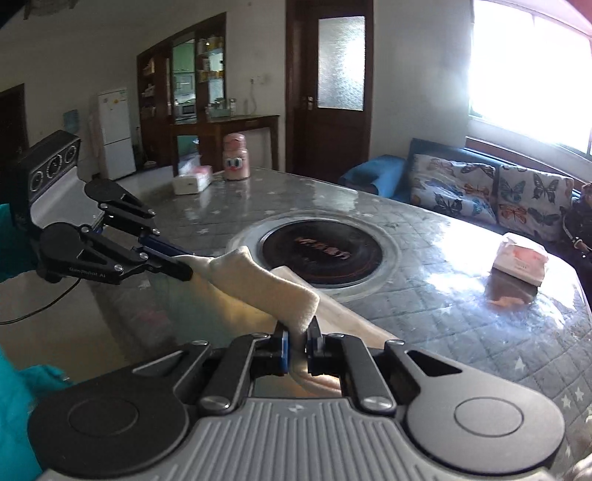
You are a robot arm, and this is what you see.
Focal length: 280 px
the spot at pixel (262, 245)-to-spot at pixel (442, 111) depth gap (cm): 113.3
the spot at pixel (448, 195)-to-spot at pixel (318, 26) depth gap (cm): 49.9
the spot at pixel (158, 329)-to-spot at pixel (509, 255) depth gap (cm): 8.9
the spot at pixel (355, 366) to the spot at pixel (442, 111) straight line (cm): 222.8
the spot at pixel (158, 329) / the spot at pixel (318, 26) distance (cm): 294.7
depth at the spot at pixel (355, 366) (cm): 7.4
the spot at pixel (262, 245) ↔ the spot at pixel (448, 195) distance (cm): 147.3
